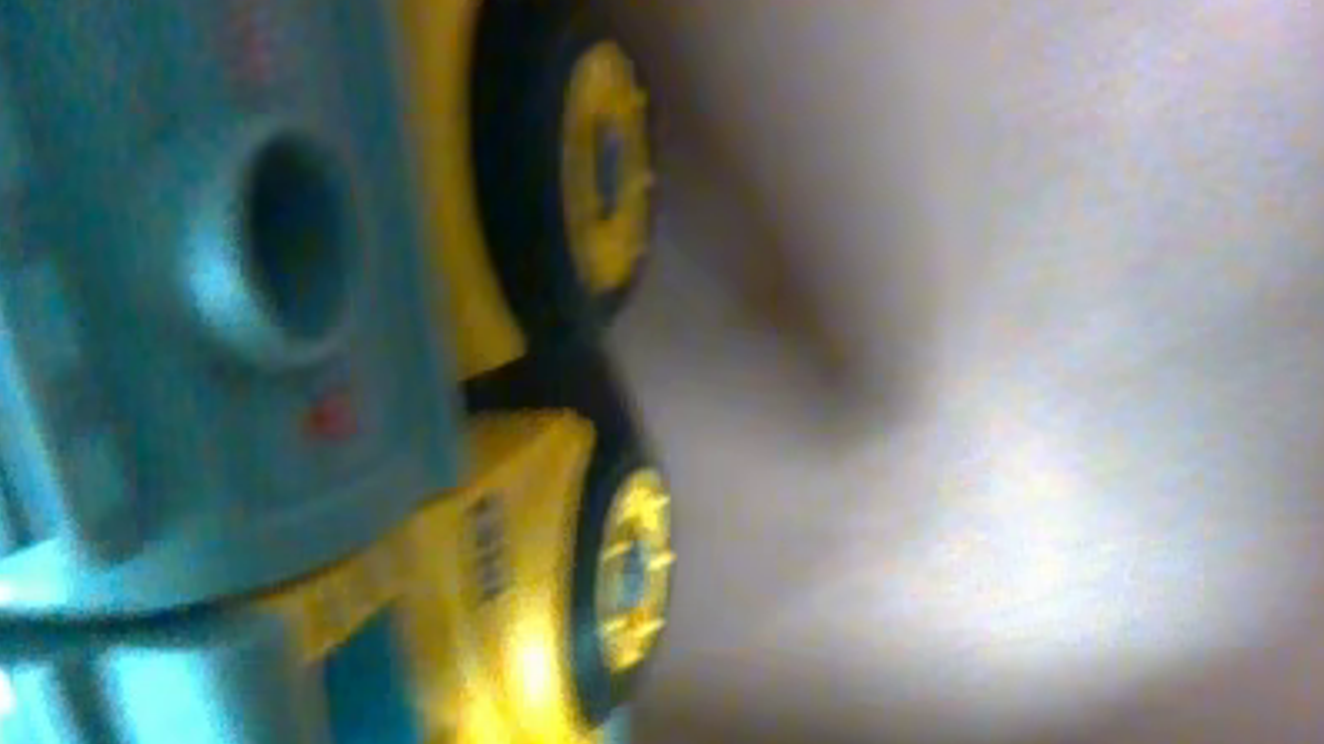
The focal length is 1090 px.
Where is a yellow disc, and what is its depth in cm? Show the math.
Position in the image: (601, 115)
Edges: (608, 41), (608, 291)
Size in the image = 291 - 41 = 250 px
Actual size ≈ 2.4 cm
Distance from the camera = focal length × actual size / size in the image = 1090 × 2.4 / 250 = 10.5 cm
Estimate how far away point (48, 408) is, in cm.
6.1
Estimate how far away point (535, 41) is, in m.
0.093
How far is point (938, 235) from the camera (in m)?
0.117
